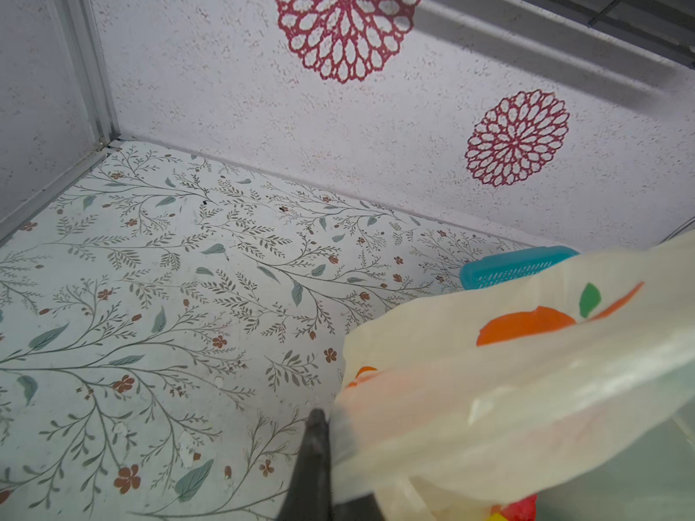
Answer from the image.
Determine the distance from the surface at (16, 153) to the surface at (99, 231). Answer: 6.8 inches
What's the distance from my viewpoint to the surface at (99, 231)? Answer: 14.0 inches
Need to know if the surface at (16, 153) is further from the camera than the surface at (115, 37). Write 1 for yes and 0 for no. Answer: 0
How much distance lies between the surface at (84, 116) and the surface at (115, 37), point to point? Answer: 5.2 inches
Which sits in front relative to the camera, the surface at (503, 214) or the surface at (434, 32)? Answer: The surface at (434, 32)
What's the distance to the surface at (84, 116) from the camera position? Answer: 18.3 inches
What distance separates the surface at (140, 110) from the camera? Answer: 19.8 inches
